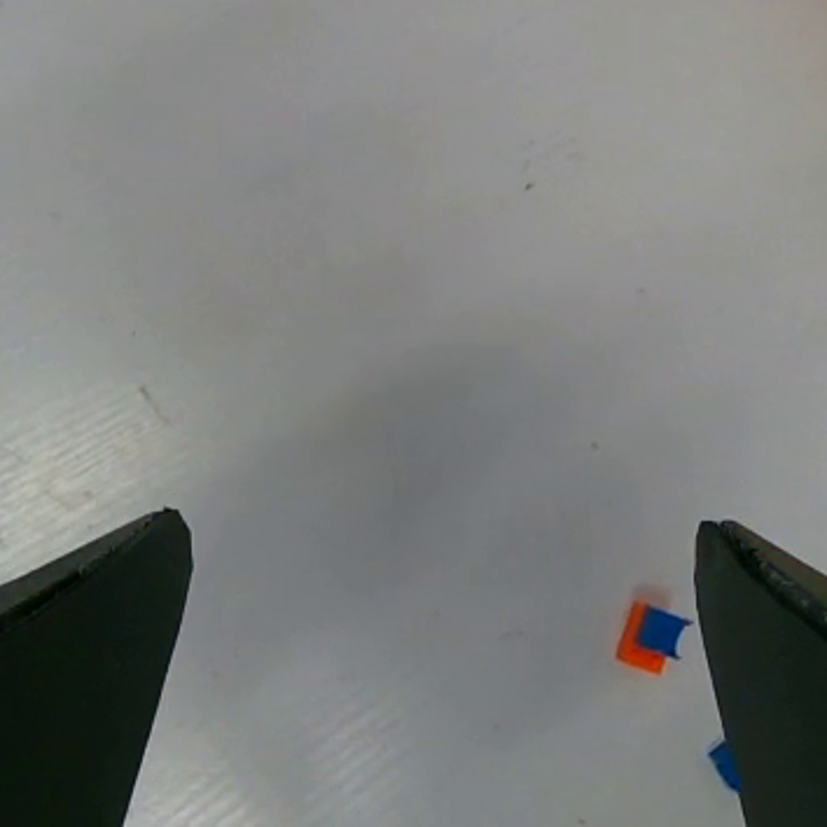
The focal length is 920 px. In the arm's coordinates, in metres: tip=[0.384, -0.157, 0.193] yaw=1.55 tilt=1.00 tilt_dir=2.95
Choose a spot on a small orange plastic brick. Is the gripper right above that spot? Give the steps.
Small orange plastic brick: at (648, 659)
Spot straight below the gripper: (329, 521)
Error right in the picture ≈ 0.120 m
Error up in the picture ≈ -0.052 m
Picture right, in the arm's axes = (cos(yaw), sin(yaw)) = (cos(1.55), sin(1.55)) = (0.021, 1.000)
Picture up, in the arm's axes = (-sin(yaw), cos(yaw)) = (-1.000, 0.021)
Move = error right × picture right + error up × picture up = 0.120 × (0.021, 1.000) + (-0.052) × (-1.000, 0.021) = (0.055, 0.119) m
Goal = tip + move = (0.384, -0.157) + (0.055, 0.119) = (0.439, -0.038) m
Distance to move = √(0.055² + 0.119²) = 0.131 m
Lined up (within 0.02 m)? 0.131 ≥ 0.02, so no
